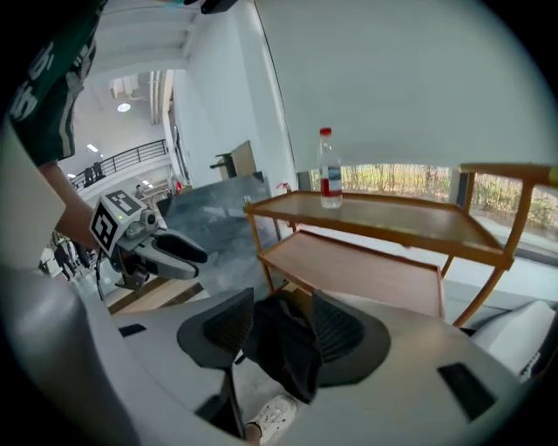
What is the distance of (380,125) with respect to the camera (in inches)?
16.33

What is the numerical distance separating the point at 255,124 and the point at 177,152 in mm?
5716

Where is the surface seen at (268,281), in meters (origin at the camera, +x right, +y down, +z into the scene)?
(-0.064, 0.299, 0.648)

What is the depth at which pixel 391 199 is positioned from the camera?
0.340m

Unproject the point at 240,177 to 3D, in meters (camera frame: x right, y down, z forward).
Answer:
(-0.202, -0.230, 0.610)

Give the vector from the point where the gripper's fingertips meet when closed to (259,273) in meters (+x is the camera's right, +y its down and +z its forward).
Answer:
(-0.133, 0.259, 0.697)

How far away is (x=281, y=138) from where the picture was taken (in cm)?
74.7

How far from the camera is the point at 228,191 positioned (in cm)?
58.1

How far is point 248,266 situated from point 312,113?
0.942m

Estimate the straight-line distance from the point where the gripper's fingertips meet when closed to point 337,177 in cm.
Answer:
32.2

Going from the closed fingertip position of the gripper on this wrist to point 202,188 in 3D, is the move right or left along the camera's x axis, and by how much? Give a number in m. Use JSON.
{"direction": "left", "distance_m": 0.324}

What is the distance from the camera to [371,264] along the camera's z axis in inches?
15.94

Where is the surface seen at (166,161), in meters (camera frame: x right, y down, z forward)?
(-5.351, -2.931, 4.668)

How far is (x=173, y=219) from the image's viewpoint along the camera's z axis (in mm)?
436

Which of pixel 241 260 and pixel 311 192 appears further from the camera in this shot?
pixel 241 260

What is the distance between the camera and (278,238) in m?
0.892

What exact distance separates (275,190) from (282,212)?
465 millimetres

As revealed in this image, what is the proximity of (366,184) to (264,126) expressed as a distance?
2.176ft

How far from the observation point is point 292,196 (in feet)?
1.854

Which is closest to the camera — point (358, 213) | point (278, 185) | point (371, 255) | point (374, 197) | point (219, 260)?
point (358, 213)

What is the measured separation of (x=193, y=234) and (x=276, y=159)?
615 mm

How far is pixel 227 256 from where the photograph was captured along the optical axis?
0.635 meters

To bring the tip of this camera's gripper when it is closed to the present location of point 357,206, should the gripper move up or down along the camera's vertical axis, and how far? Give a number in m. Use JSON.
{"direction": "up", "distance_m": 0.103}

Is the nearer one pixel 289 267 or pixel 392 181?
pixel 289 267

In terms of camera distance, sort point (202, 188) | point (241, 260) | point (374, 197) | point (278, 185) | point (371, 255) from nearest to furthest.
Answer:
point (374, 197), point (371, 255), point (202, 188), point (241, 260), point (278, 185)

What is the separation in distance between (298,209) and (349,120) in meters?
0.551

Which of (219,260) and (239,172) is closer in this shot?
(219,260)
